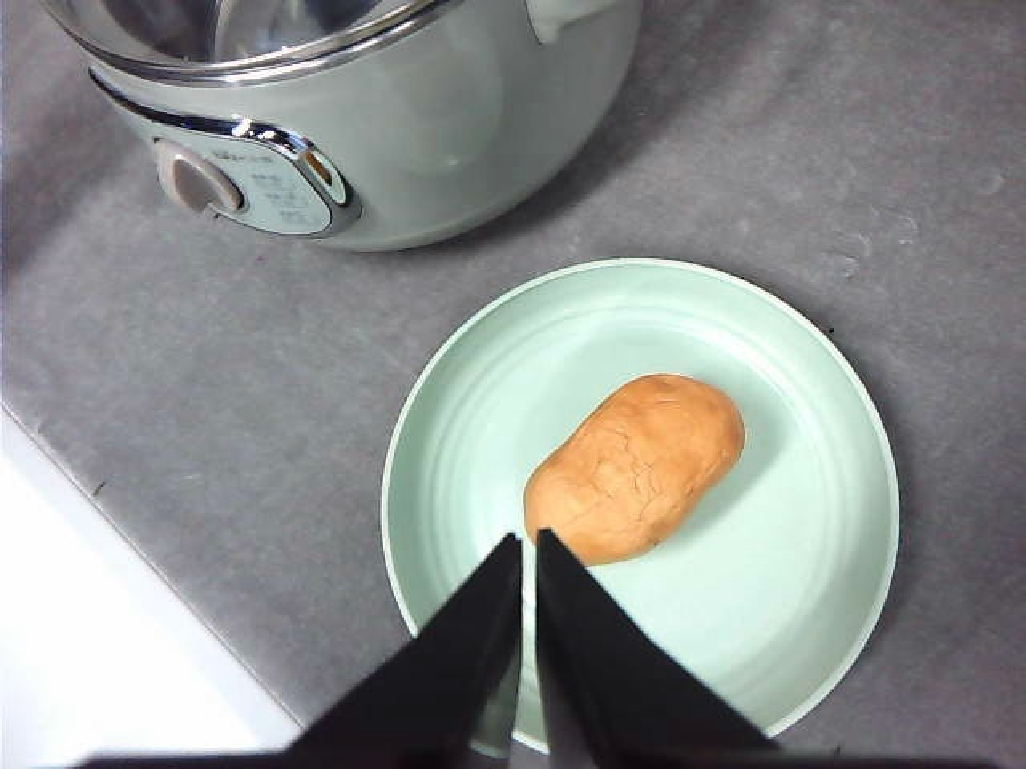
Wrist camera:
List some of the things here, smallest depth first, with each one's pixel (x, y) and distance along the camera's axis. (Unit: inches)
1. orange bread roll: [637, 467], 10.0 in
2. light green plate: [778, 579], 11.1 in

